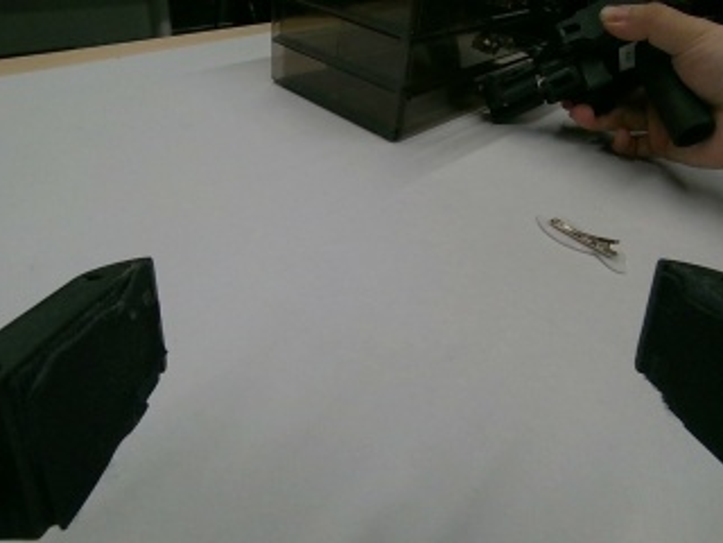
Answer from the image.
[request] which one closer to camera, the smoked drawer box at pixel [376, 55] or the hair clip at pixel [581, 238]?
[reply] The hair clip
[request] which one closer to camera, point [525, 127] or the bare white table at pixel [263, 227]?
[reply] The bare white table at pixel [263, 227]
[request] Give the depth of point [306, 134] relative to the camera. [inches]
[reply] 13.5 in
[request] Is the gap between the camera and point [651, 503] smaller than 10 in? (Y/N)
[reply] Y
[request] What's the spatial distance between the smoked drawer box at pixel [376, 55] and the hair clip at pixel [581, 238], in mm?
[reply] 178 mm
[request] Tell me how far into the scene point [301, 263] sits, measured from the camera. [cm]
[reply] 23.8 cm
